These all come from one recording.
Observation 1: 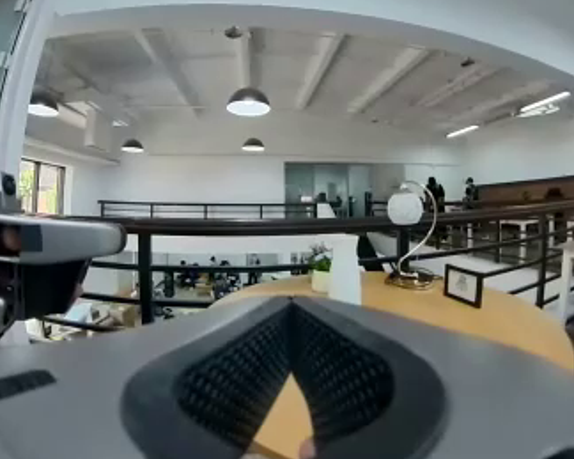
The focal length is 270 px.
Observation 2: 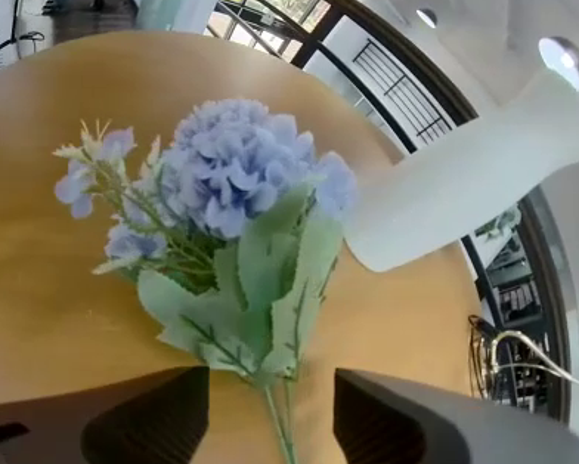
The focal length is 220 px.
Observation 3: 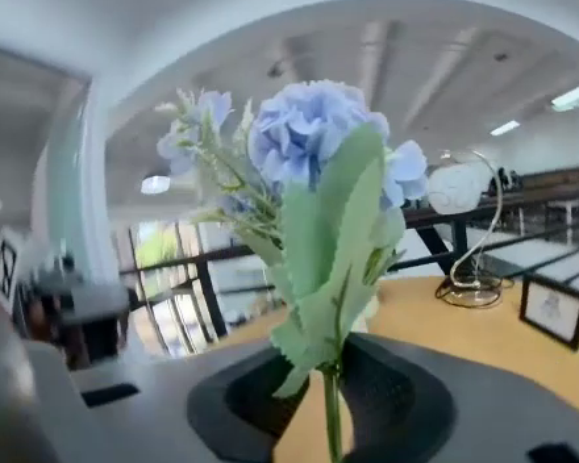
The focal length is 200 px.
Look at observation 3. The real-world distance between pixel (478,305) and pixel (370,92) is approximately 4.43 m.
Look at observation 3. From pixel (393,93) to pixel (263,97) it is 2.70 m.
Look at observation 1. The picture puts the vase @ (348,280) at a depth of 0.65 m.
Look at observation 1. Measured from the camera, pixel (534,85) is 3.22 m away.
